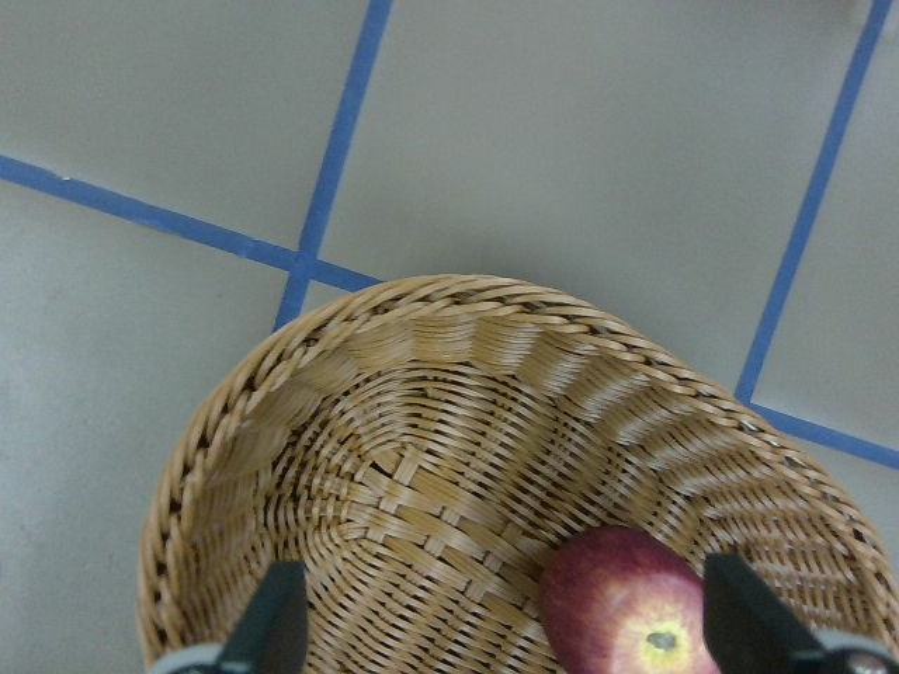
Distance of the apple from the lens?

0.275 m

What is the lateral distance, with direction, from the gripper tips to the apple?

Right 0.058 m

